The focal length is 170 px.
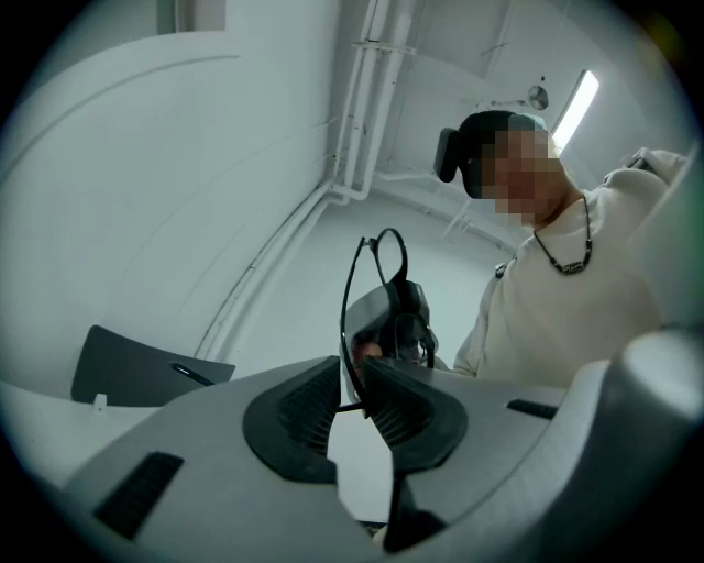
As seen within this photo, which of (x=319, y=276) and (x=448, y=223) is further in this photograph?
(x=448, y=223)

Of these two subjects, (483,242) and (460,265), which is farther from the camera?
(483,242)

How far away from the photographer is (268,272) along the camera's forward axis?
3.745ft

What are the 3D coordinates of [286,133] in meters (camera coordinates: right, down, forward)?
(-0.412, -0.906, 0.814)

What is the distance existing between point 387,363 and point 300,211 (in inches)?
57.20

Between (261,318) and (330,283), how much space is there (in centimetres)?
58.7

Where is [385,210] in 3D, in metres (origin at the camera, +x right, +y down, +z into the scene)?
(0.438, -0.870, 2.060)

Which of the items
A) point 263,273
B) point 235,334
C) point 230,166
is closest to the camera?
point 230,166

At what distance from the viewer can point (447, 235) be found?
2088 mm

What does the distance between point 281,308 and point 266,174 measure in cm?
89.2

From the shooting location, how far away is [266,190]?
34.93 inches

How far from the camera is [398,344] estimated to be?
0.119 metres

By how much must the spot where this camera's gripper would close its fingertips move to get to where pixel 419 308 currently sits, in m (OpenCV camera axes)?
(0.040, -0.031, 0.001)

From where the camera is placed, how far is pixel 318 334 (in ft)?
3.635

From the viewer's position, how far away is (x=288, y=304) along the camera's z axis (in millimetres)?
1167

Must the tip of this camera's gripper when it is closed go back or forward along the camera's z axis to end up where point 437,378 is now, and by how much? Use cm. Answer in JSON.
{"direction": "back", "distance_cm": 4.0}

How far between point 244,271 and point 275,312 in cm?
36.6

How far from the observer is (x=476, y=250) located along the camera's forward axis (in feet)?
6.856

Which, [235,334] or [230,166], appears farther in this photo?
[235,334]

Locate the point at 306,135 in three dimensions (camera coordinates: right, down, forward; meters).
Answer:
(-0.345, -1.073, 1.013)

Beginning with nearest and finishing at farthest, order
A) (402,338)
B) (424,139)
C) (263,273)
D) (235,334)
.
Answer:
(402,338) → (235,334) → (263,273) → (424,139)

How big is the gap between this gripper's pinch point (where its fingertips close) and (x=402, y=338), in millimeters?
32

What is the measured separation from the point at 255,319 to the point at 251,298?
0.143m

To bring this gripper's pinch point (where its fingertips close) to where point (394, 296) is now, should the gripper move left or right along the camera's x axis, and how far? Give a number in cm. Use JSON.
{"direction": "right", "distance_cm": 2.1}

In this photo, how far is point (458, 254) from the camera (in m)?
1.928

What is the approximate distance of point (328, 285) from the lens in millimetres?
1321

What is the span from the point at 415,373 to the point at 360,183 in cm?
207.9
